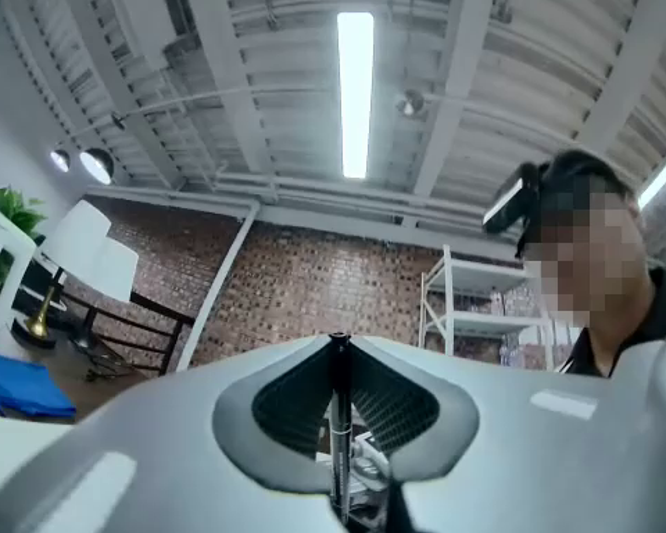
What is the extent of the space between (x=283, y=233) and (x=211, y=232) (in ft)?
3.427

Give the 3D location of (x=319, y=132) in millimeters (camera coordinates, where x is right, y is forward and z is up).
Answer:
(-149, 1977, 1440)

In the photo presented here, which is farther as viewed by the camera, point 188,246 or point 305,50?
point 188,246

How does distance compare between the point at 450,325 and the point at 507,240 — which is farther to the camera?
the point at 507,240

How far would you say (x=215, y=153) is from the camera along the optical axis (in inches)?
93.43

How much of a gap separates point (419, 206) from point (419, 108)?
3.970 ft

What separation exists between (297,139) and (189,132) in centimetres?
153.9

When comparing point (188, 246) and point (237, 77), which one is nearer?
point (237, 77)

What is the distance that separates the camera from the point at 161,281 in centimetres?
229.5

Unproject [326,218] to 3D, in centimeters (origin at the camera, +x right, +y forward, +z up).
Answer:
(-8.1, 261.6, 60.8)

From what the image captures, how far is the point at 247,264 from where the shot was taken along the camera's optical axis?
236.4 centimetres

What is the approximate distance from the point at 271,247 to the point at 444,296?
2042 mm

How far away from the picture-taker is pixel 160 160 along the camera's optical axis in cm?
246.0

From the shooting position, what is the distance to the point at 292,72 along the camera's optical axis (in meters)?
1.406

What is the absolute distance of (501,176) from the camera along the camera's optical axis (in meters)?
1.863

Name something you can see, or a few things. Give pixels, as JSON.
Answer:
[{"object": "pen", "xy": [337, 428]}]

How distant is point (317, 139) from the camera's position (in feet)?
6.768

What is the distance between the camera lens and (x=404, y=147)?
1898 millimetres
